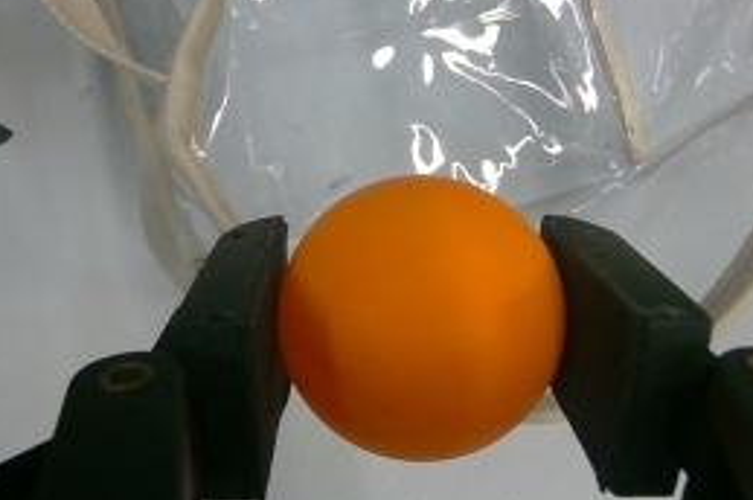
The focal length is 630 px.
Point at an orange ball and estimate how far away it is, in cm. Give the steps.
Position in the image: (423, 309)
Endpoints: (421, 178), (421, 457)
Size in the image = 457 - 178 = 279 px
Actual size ≈ 4.2 cm
Distance from the camera = focal length * actual size / size in the image = 630 * 4.2 / 279 = 9.5 cm
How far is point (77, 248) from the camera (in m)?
0.33
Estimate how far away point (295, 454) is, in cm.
33.2
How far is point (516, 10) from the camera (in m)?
0.33
